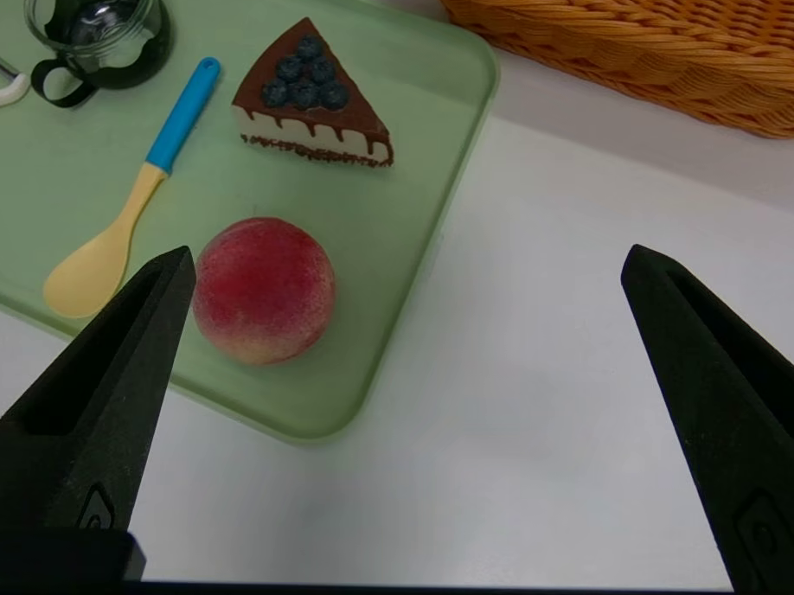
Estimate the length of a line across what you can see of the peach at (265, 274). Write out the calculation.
True size ≈ 7.3 cm
Endpoints: (256, 364), (272, 217)
Apparent size = √((272 - 256)² + (364 - 217)²) = 148 px
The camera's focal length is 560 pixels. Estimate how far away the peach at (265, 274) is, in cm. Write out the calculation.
Distance = focal length · true size / apparent size = 560 · 7.3 / 148 = 27.6 cm
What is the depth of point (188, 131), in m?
0.35
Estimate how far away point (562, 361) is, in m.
0.31
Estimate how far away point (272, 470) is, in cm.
30.4
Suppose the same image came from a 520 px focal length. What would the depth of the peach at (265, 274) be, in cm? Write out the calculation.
Distance = focal length · true size / apparent size = 520 · 7.3 / 148 = 25.6 cm
